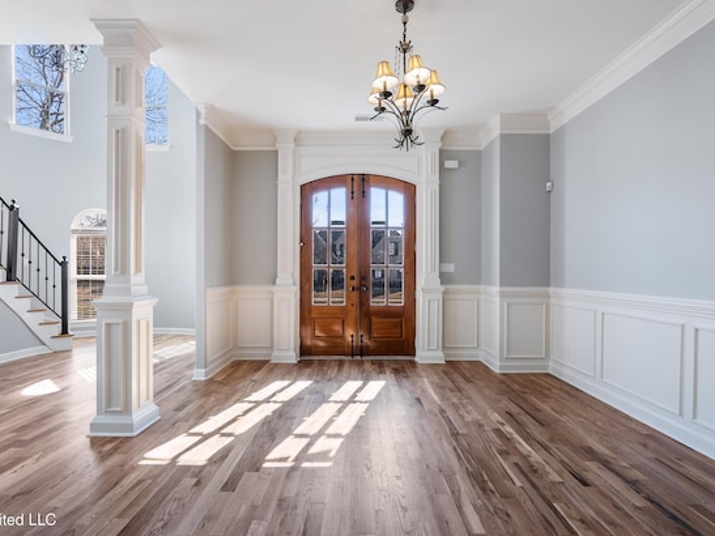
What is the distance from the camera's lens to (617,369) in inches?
143

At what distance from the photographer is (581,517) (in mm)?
2036

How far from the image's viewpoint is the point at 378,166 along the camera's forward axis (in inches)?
218

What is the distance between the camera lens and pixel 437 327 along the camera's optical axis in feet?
17.8

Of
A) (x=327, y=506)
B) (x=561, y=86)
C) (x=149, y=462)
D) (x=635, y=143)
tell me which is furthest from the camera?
(x=561, y=86)

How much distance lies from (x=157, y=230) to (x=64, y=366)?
10.6 ft

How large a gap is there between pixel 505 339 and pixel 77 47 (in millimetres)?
8497

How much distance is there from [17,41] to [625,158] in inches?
206

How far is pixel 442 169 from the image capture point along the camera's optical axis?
217 inches

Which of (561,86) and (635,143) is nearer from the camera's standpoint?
(635,143)

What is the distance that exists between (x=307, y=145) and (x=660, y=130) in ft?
12.8

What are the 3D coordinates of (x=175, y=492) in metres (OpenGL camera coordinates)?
(-1.00, -1.24, -2.26)

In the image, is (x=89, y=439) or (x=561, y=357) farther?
(x=561, y=357)

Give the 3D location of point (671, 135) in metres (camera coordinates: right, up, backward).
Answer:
(2.37, 1.00, -3.06)

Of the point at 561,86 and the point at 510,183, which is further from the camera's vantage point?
the point at 510,183

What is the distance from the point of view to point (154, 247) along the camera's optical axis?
7.71 metres

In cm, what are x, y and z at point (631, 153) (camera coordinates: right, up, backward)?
(236, 98, -348)

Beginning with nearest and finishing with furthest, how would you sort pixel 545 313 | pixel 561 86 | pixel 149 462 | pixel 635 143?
pixel 149 462, pixel 635 143, pixel 561 86, pixel 545 313

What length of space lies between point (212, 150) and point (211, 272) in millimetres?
1446

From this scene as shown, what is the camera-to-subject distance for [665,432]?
3.05 meters

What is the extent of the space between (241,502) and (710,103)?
384cm

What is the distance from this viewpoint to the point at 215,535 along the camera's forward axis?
1898 mm

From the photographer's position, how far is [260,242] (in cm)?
555
